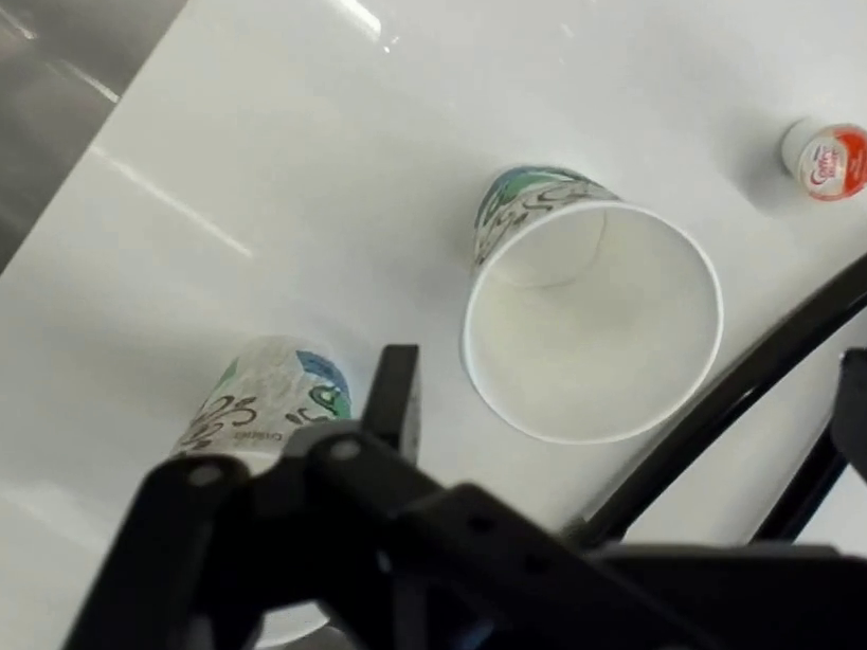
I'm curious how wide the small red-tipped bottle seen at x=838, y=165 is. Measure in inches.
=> roughly 1.6 inches
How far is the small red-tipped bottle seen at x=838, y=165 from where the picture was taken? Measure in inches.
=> roughly 13.1 inches
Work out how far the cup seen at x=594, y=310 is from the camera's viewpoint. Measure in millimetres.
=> roughly 344 millimetres
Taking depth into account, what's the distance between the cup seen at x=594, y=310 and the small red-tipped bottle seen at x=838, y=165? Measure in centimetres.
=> roughly 12.1 centimetres
